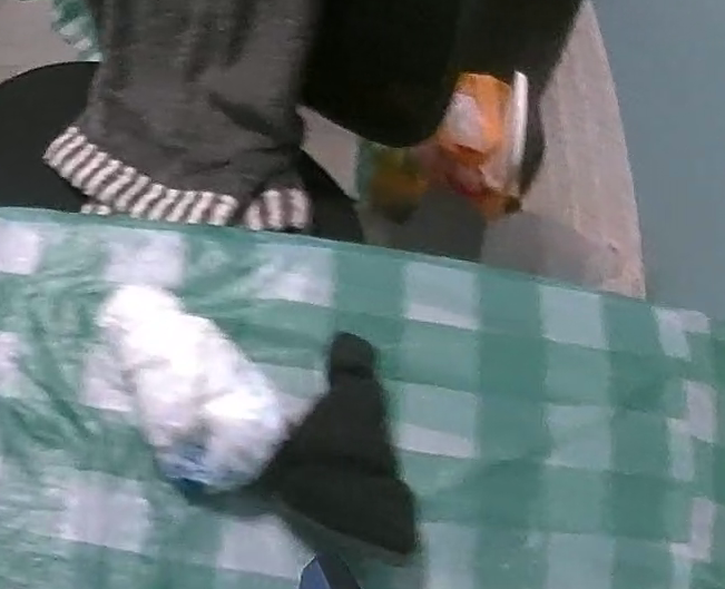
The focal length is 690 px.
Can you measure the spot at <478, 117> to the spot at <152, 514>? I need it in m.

0.721

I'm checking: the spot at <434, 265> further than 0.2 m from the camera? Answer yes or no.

Yes.

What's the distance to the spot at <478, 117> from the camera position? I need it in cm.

86.0

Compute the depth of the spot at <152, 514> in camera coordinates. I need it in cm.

25.7

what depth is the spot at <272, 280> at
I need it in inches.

12.4

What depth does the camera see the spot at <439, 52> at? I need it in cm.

43.8

